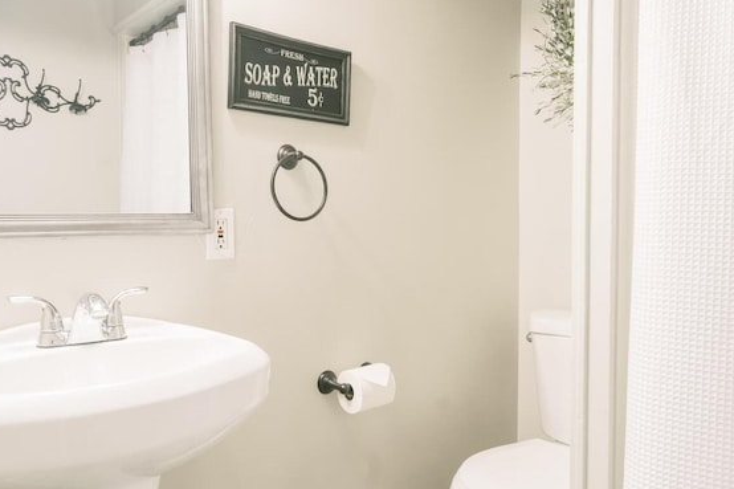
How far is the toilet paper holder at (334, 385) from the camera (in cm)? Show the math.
Edges: (318, 376), (367, 366)
Physical size ~ 14.0 cm
Apparent size = sqrt((367 - 318)**2 + (376 - 366)**2) = 50 px
Focal length ~ 580 px
Depth = focal length * physical size / apparent size = 580 * 14.0 / 50 = 162.4 cm
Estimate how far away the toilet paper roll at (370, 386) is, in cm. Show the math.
Edges: (338, 381), (395, 381)
Physical size ~ 15.5 cm
Apparent size = 395 - 338 = 57 px
Depth = focal length * physical size / apparent size = 580 * 15.5 / 57 = 157.7 cm
